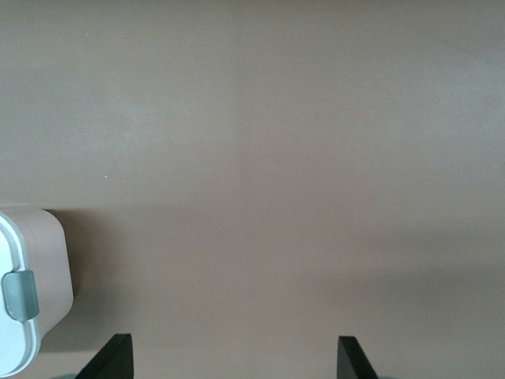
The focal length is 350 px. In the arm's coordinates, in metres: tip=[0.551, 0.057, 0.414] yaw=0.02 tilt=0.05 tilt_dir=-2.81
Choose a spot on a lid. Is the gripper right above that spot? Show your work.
Lid: pixel (4, 295)
Going straight down, the gripper lands at: (264, 221)
Error right in the image ≈ -0.327 m
Error up in the image ≈ -0.070 m
Image right, in the arm's axes = (cos(yaw), sin(yaw)) = (cos(0.02), sin(0.02)) = (1.000, 0.020)
Image up, in the arm's axes = (-sin(yaw), cos(yaw)) = (-0.020, 1.000)
Move = error right · image right + error up · image up = -0.327 · (1.000, 0.020) + (-0.070) · (-0.020, 1.000) = (-0.326, -0.077) m
Target = tip + move = (0.551, 0.057) + (-0.326, -0.077) = (0.225, -0.020) m
Length of the move = √((-0.326)² + (-0.077)²) = 0.335 m
Lined up (within 0.02 m)? 0.335 ≥ 0.02, so no
